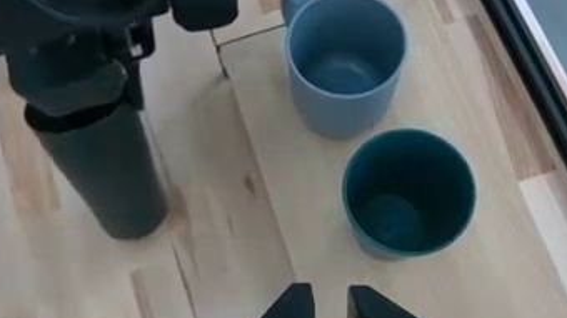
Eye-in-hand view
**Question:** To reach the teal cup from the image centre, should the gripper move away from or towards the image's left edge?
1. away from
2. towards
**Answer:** 1.

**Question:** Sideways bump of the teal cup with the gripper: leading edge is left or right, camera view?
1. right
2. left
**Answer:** 1.

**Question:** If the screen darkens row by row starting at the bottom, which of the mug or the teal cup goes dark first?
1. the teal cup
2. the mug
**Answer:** 1.

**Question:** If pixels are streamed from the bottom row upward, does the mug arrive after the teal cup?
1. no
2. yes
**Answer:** 2.

